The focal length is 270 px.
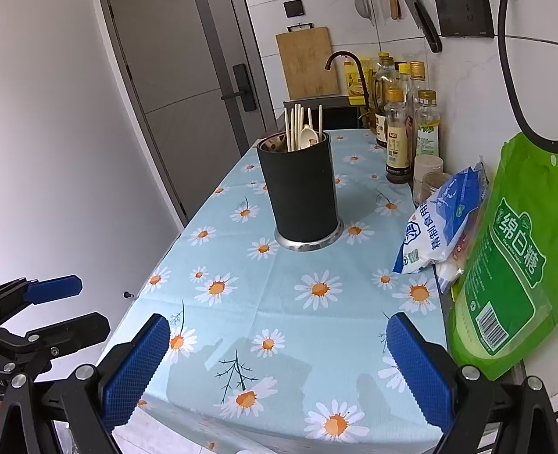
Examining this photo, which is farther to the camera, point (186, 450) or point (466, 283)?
point (186, 450)

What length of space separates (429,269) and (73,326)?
0.397m

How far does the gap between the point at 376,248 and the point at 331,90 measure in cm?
109.6

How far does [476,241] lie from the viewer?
0.786ft

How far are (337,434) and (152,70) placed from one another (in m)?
1.837

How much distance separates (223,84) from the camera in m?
1.341

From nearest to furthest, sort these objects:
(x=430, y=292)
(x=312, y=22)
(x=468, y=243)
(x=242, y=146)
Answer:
(x=468, y=243) → (x=430, y=292) → (x=312, y=22) → (x=242, y=146)

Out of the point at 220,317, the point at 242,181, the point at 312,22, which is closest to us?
the point at 220,317

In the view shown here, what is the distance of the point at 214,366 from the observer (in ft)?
0.941

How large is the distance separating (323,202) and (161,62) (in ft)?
5.014

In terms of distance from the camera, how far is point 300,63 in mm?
1156

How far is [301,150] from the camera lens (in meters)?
0.339

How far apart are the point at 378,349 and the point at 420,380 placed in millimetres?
216

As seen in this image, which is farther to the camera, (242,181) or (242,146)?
(242,146)

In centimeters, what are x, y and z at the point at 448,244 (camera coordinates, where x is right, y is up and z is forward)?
(20.7, -1.8, 28.0)

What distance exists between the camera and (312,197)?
382mm

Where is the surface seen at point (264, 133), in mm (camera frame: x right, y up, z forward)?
(-81, 540, 1486)

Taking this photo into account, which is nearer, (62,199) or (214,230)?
(214,230)

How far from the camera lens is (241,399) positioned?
0.811ft

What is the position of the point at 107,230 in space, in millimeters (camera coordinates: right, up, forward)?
(-1055, -9, 1414)

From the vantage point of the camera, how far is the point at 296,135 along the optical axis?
41.4 centimetres

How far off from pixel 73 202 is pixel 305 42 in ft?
4.834

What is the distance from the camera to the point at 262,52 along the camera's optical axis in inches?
46.36
